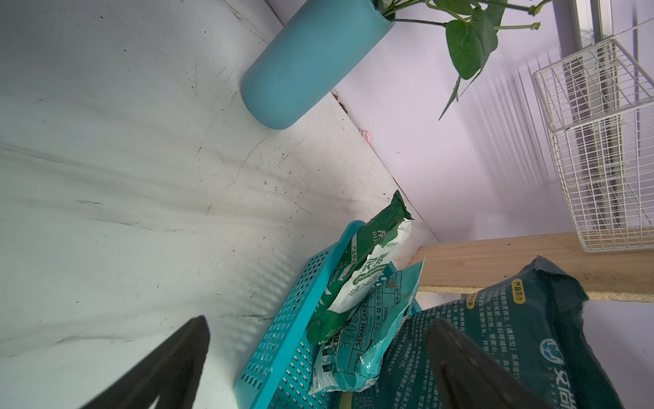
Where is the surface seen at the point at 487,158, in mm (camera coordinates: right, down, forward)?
(367, -88, 509)

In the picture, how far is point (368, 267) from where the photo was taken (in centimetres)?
24.5

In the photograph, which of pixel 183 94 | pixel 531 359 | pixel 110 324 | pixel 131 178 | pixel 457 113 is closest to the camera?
pixel 531 359

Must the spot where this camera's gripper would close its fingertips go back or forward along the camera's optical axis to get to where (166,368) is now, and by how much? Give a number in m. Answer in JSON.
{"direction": "back", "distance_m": 0.026}

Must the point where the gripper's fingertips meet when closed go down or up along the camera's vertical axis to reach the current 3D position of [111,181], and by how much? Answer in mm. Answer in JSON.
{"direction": "up", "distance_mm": 69}

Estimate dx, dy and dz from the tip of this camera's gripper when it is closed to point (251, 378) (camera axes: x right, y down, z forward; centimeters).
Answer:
(-7.2, 11.9, 14.0)

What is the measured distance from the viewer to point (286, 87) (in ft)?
0.966

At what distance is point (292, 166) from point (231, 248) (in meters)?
0.162

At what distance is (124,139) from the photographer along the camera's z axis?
0.238 m

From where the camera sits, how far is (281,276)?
0.335m

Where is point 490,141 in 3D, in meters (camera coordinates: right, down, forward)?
(0.353, -0.118, 0.481)

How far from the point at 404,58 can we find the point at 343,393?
20.86 inches

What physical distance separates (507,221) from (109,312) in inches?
31.46

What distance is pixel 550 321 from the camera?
188mm

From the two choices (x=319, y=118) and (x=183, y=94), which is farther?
(x=319, y=118)

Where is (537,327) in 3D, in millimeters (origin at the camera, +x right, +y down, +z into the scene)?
(176, 96, 187)

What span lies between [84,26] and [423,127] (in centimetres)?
54.0

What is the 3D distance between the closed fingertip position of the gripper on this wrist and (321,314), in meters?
0.189

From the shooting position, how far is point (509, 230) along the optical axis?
0.634 metres

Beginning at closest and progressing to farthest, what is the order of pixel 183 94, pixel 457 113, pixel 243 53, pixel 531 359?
pixel 531 359 → pixel 183 94 → pixel 243 53 → pixel 457 113

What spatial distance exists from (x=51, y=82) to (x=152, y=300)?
0.687 feet

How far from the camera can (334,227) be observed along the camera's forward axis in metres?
0.432

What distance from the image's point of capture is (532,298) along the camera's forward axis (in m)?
0.202

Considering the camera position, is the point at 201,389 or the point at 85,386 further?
the point at 201,389

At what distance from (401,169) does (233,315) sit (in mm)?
501

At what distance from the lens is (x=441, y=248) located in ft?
1.985

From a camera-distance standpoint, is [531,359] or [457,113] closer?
[531,359]
